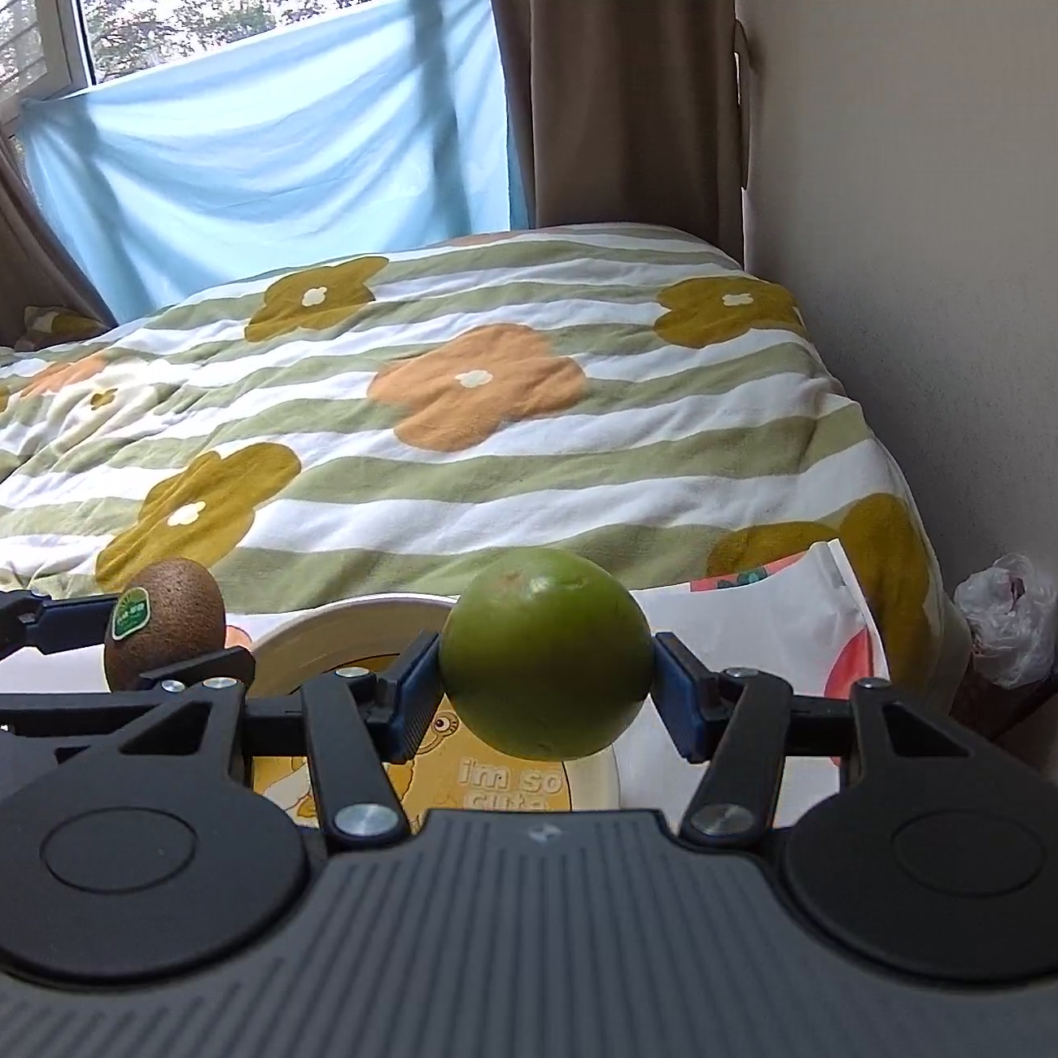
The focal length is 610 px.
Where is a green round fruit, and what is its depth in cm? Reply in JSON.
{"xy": [544, 644], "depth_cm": 11.7}
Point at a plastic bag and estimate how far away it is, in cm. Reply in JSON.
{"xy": [1011, 604], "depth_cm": 55.4}
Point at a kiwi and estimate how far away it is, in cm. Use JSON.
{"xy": [169, 615], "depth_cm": 17.0}
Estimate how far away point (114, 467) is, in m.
0.775
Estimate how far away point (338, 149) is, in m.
1.224
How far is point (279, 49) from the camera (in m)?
1.021
